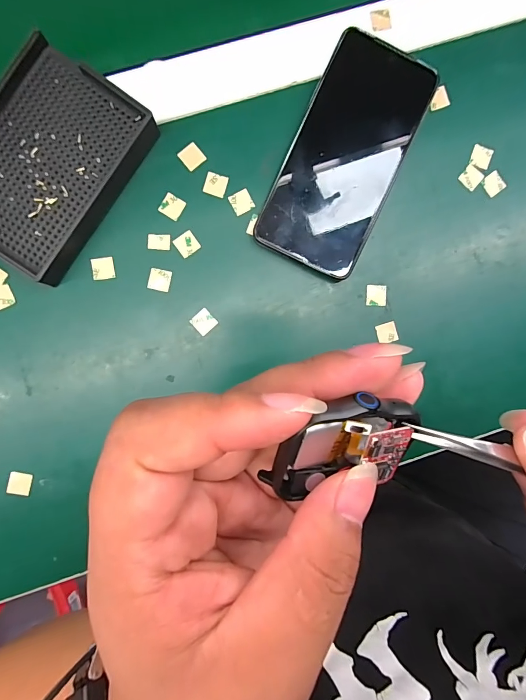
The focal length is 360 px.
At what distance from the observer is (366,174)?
0.855ft

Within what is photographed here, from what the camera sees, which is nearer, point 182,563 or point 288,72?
point 182,563

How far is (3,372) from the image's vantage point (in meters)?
0.263

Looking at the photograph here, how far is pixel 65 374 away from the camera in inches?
10.51

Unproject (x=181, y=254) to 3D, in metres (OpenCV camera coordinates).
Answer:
(-0.060, -0.071, 0.266)

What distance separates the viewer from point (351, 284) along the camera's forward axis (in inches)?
10.87

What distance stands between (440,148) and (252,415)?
0.937 feet

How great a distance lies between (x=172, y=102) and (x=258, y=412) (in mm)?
268

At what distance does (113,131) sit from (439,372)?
0.979 feet

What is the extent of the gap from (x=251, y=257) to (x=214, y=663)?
23.2cm

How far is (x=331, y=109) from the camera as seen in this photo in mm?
256

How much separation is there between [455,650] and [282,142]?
1.123ft

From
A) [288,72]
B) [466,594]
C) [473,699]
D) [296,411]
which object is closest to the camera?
[296,411]

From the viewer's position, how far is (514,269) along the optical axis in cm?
28.5

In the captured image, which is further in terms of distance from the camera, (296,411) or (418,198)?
(418,198)

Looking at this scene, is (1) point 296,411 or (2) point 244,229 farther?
(2) point 244,229

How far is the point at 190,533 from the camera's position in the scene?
0.100 meters

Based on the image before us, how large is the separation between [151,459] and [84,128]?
257 millimetres

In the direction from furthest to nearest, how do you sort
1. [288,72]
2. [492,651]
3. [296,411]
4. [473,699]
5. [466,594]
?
[288,72], [466,594], [492,651], [473,699], [296,411]

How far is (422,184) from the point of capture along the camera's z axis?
274 millimetres

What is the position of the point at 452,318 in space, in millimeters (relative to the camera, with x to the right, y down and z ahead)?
(150, -25, 286)

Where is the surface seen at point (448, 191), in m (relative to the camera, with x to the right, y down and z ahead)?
(0.141, -0.121, 0.276)

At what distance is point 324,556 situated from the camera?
0.099 metres
